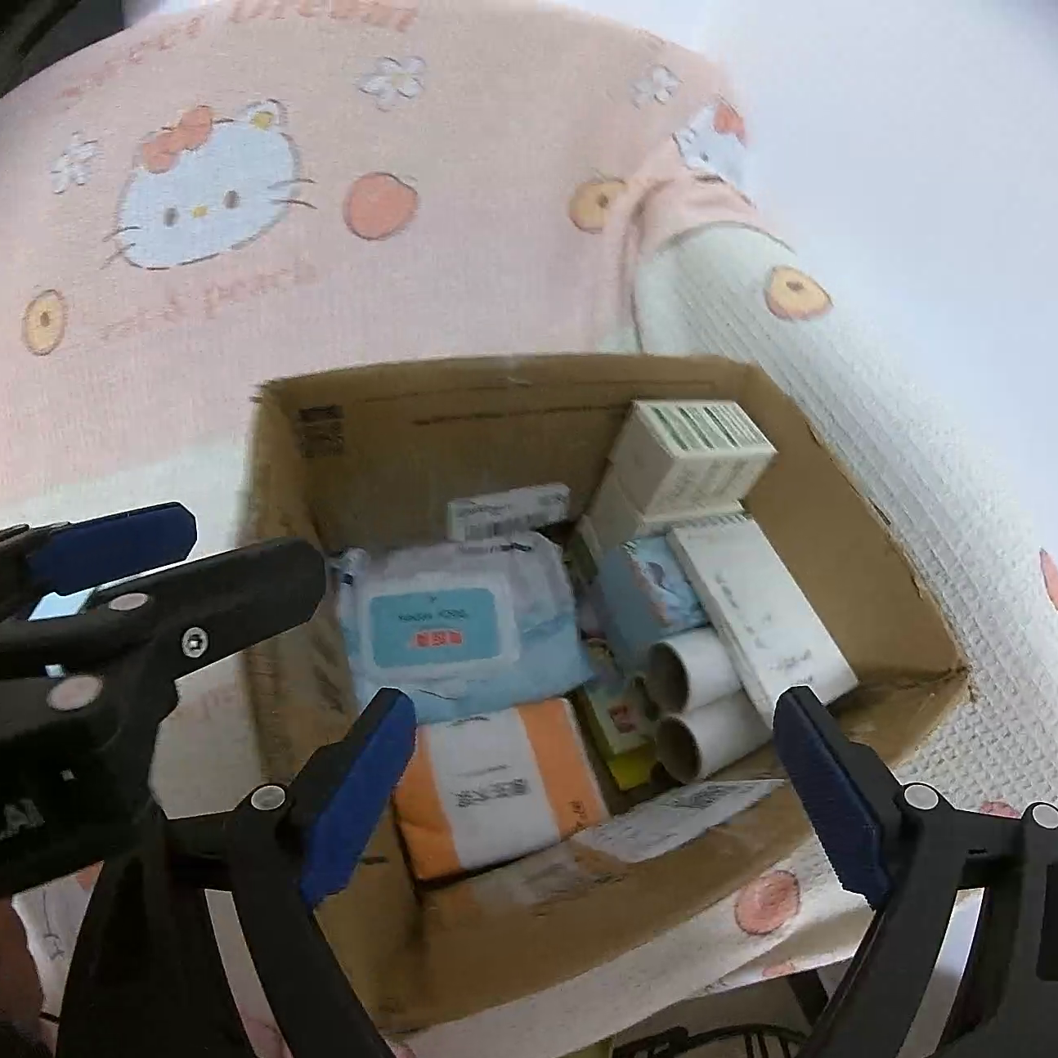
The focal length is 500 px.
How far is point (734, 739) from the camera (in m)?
0.264
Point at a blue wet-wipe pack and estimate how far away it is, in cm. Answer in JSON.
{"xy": [440, 621], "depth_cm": 29.3}
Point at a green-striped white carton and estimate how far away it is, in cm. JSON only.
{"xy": [692, 450], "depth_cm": 27.1}
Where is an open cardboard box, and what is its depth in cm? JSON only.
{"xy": [458, 408], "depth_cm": 24.6}
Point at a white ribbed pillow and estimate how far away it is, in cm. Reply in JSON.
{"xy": [915, 507], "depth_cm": 26.0}
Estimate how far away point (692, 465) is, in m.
0.273
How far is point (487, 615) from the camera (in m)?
0.306
